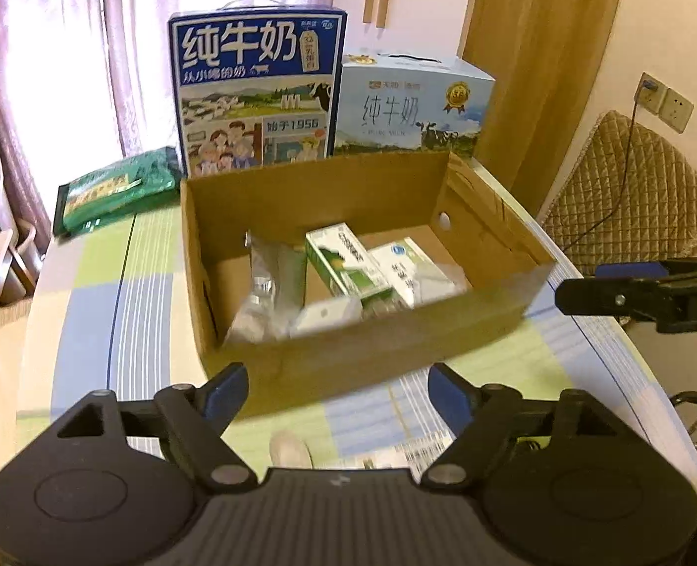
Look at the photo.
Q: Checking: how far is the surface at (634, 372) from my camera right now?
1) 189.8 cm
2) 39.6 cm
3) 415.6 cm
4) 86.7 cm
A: 2
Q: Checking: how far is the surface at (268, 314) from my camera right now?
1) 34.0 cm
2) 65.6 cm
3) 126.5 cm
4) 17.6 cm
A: 1
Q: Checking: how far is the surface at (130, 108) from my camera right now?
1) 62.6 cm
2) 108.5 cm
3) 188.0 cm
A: 2
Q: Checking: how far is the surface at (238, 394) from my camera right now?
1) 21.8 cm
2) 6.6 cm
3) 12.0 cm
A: 3
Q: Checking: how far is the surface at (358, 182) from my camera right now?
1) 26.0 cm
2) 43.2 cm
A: 2
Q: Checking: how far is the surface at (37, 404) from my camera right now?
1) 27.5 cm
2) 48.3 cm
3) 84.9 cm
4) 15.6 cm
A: 1
